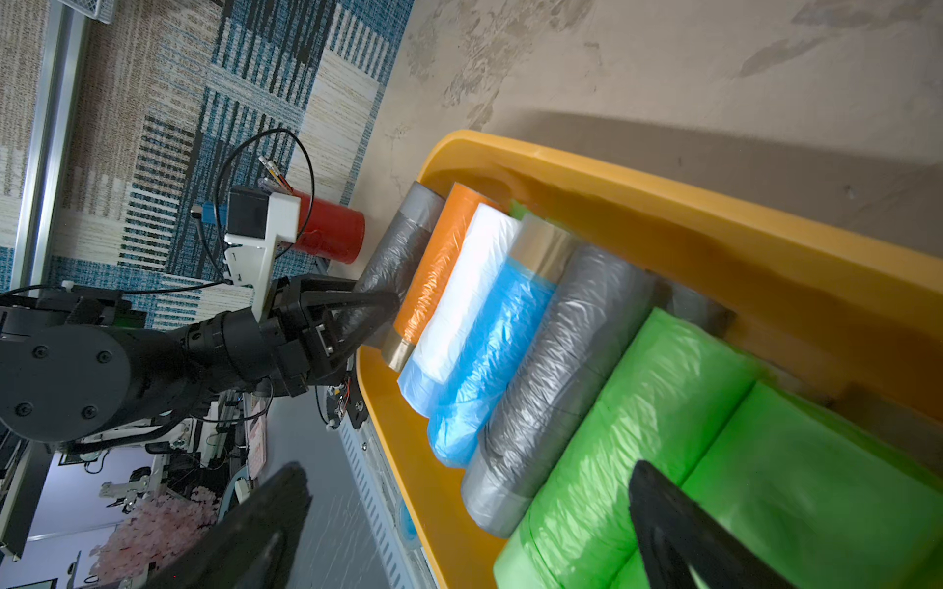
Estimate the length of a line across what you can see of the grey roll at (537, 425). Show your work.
True span ≈ 14.7 cm
Opposite edges: (484, 530), (622, 260)
Span in pixels = √((622 − 484)² + (530 − 260)²) = 303 px
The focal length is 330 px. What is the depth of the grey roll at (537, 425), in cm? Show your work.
Distance = focal length × true span ÷ span in pixels = 330 × 14.7 ÷ 303 = 16.0 cm
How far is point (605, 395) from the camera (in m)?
0.15
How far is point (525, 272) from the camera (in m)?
0.19
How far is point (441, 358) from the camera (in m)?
0.23
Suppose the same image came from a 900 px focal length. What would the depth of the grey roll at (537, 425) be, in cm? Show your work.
Distance = focal length × true span ÷ span in pixels = 900 × 14.7 ÷ 303 = 43.7 cm
